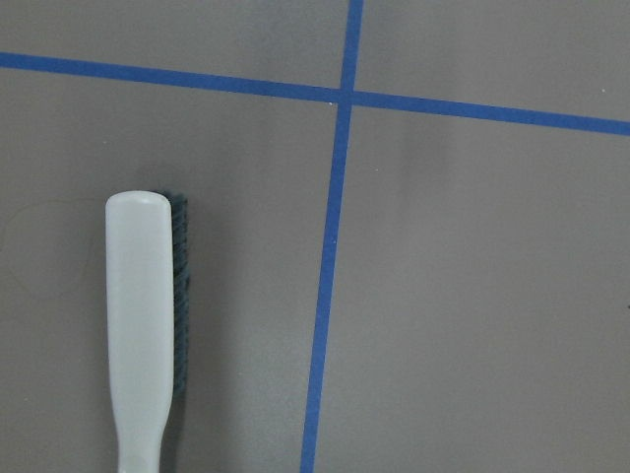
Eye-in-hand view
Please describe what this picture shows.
A white brush with dark bristles lies on a grey surface crossed by blue lines.
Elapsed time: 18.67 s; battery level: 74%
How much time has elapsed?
The elapsed time is 18.67 s.
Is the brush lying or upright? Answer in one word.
Lying
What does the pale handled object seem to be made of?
Smooth, hard plastic
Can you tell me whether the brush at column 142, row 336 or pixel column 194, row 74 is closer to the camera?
brush at column 142, row 336
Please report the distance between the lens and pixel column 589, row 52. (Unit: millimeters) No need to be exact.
328
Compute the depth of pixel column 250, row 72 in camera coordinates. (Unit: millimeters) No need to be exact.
317
